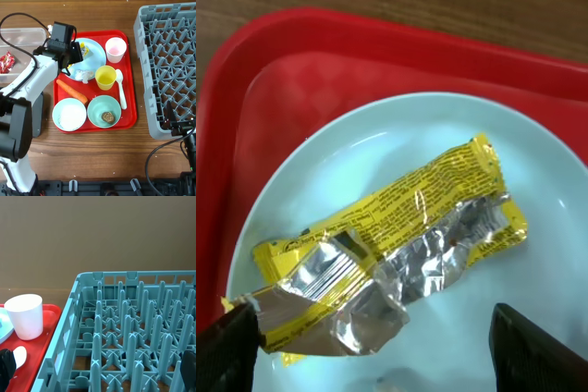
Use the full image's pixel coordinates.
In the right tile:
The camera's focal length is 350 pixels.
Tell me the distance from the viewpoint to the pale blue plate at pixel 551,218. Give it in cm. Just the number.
18.5

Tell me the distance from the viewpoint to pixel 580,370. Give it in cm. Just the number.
6.2

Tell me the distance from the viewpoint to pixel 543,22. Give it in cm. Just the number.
20.8

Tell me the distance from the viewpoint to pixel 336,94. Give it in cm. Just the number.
17.3

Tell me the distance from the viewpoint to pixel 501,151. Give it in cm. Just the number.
17.9

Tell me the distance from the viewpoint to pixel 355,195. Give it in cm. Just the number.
16.4

